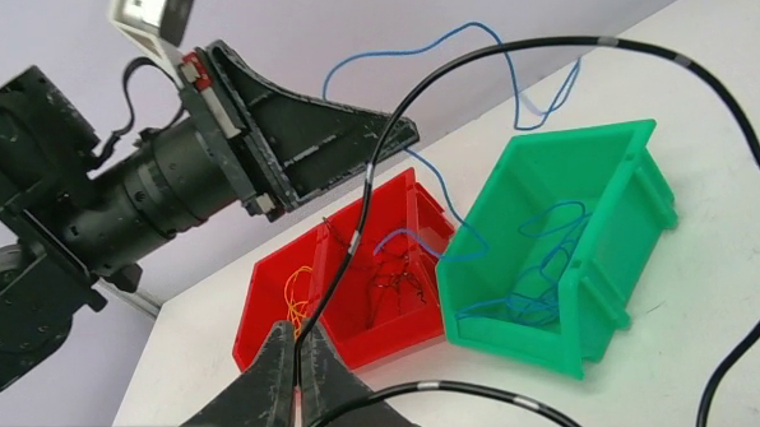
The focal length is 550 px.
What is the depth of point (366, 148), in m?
0.312
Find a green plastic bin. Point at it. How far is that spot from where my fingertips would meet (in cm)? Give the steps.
Where the fingertips would meet: pixel (298, 332), depth ~ 14.9 cm
Green plastic bin: pixel (585, 172), depth ~ 44.4 cm
Forward = object depth - fingertip depth = 44.4 - 14.9 = 29.5 cm
Right of the fingertips ~ 23.1 cm
Down from the fingertips ~ -9.4 cm
Distance = sqrt(forward**2 + right**2 + down**2) = sqrt(29.5**2 + 23.1**2 + (-9.4)**2) = 38.6 cm
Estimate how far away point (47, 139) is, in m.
0.291
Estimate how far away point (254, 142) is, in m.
0.304
